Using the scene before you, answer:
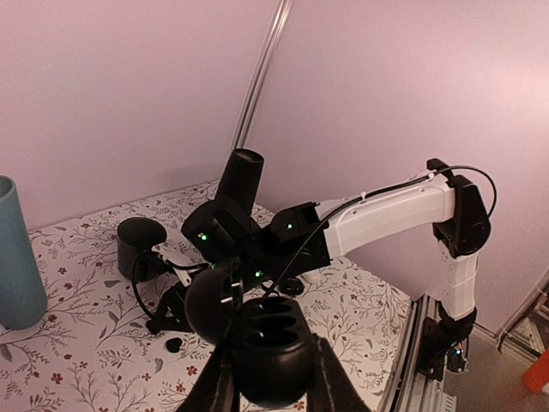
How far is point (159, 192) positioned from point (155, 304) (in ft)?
1.260

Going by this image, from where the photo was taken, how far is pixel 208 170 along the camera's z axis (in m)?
0.902

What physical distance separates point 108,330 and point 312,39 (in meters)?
0.850

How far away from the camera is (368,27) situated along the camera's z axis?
66.0cm

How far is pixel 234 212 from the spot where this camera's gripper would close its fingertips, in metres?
0.251

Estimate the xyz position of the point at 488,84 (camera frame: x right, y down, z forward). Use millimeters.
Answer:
(528, -287, 537)

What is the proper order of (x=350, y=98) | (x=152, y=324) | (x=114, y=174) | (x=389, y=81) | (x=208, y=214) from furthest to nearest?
(x=350, y=98), (x=389, y=81), (x=114, y=174), (x=152, y=324), (x=208, y=214)

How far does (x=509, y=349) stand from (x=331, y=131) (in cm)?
84.9

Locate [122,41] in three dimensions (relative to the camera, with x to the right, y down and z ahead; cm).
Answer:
(-28.8, -31.0, 45.5)

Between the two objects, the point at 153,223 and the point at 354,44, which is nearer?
the point at 153,223

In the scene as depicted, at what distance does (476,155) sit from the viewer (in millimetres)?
596

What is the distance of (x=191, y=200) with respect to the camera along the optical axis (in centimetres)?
79.8

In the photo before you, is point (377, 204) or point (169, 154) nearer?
point (377, 204)

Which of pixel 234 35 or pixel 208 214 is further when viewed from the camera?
pixel 234 35

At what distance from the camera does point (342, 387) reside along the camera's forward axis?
6.1 cm

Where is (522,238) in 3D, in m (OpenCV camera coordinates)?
(0.650, 0.093, 0.560)

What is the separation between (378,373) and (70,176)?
0.720 metres

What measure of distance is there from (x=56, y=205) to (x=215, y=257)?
425 mm

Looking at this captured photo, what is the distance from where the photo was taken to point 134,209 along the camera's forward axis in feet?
2.180

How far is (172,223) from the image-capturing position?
0.675 m

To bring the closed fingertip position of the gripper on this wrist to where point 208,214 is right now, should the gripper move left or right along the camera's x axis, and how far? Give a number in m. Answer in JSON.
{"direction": "left", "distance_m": 0.074}

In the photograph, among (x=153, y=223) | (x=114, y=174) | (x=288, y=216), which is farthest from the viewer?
(x=114, y=174)

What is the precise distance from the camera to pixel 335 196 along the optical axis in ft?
2.716

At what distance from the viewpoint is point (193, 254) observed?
0.603 m

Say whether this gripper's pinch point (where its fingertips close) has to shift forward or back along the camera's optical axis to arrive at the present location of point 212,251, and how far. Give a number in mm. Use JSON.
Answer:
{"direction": "forward", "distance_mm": 237}

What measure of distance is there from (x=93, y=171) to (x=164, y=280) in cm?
28.5

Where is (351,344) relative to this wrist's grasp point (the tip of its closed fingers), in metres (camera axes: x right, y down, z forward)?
(0.154, 0.224, 0.415)
